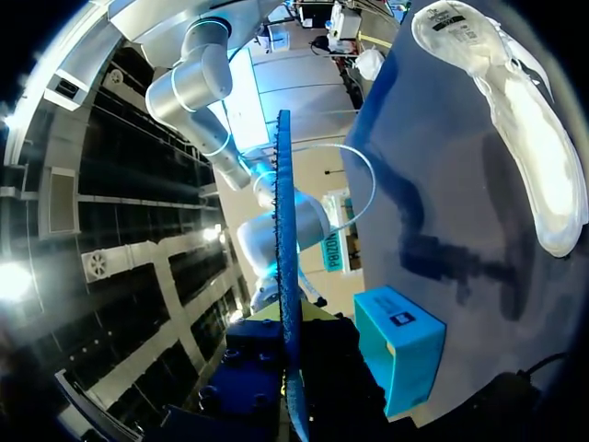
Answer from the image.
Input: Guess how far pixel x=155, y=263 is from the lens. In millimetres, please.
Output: about 3835 millimetres
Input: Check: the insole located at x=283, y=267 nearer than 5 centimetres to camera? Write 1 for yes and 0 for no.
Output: 0
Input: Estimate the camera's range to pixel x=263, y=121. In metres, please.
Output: about 1.663 metres
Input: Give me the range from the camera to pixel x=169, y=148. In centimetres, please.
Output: about 452.1 centimetres
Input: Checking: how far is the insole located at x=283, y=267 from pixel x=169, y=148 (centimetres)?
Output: about 613.0 centimetres
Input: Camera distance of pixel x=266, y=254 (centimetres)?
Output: about 34.5 centimetres
